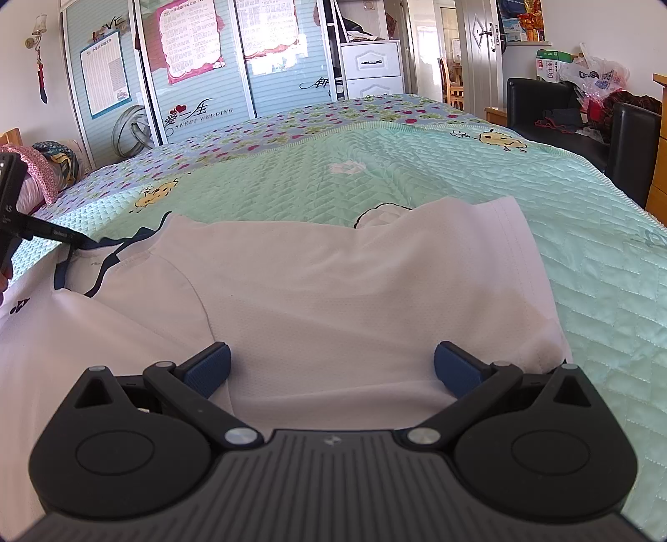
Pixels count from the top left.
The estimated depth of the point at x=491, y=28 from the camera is 141 centimetres.
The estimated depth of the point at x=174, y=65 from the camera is 156 centimetres.
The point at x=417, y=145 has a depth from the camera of 41 centimetres.
